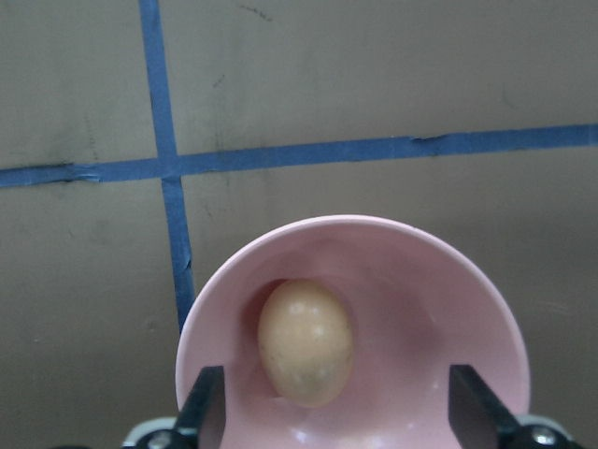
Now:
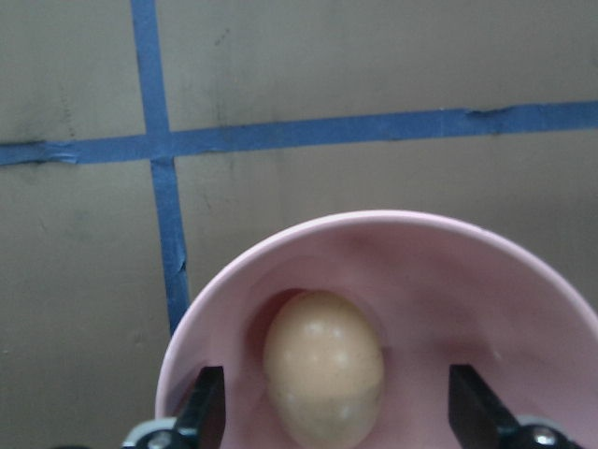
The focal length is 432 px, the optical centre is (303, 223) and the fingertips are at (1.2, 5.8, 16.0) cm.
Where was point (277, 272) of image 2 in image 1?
[266, 266]
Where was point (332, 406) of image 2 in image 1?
[313, 363]
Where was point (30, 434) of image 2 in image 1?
[57, 412]
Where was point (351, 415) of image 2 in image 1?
[326, 373]
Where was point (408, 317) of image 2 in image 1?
[370, 299]
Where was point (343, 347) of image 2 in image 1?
[320, 321]
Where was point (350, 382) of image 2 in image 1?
[327, 345]
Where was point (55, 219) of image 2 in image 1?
[81, 227]
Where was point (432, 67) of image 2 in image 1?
[383, 105]
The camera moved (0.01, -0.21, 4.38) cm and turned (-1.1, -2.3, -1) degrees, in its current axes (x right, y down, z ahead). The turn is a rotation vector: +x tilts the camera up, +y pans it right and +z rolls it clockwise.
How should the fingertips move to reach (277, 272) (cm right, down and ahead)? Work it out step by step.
Same point in image 1: (266, 266)
Lens distortion: small
Corrected for the turn = (266, 266) rotated by (1.1, 2.3, 1) degrees = (283, 257)
Parallax in y = 257 − 272 = -15 px
Pixels from centre = 257 − 223 = 34 px
Depth = (focal length × move down − pixels from centre × move ahead) ÷ parallax = (432 × (-0.21) − 34 × 4.38) ÷ (-15) = (-90.72 − 148.92) ÷ (-15) = -239.64 ÷ (-15) = 16.0 cm
Right of the camera = (x − centre x) × depth ÷ focal length = (277 − 303) × 16.0 ÷ 432 = -1.0 cm
Down from the camera = (y − centre y) × depth ÷ focal length = (272 − 223) × 16.0 ÷ 432 = 1.8 cm
Offset = (right, down, depth) − fingertips = (-1.0, 1.8, 16.0) − (1.2, 5.8, 16.0) = (-2.2, -4.0, 0.0) cm
Between the fingers? no
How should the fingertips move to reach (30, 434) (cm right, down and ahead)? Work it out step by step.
Same point in image 1: (57, 412)
Lens distortion: small
Corrected for the turn = (57, 412) rotated by (1.1, 2.3, 1) degrees = (78, 394)
Parallax in x = 78 − 30 = 48 px
Pixels from centre = 78 − 303 = -225 px
Depth = (focal length × move right − pixels from centre × move ahead) ÷ parallax = (432 × 0.01 − (-225) × 4.38) ÷ 48 = (4.32 − (-985.5)) ÷ 48 = 989.82 ÷ 48 = 20.6 cm
Right of the camera = (x − centre x) × depth ÷ focal length = (30 − 303) × 20.6 ÷ 432 = -13.0 cm
Down from the camera = (y − centre y) × depth ÷ focal length = (434 − 223) × 20.6 ÷ 432 = 10.1 cm
Offset = (right, down, depth) − fingertips = (-13.0, 10.1, 20.6) − (1.2, 5.8, 16.0) = (-14.2, 4.3, 4.6) cm
Between the fingers? no
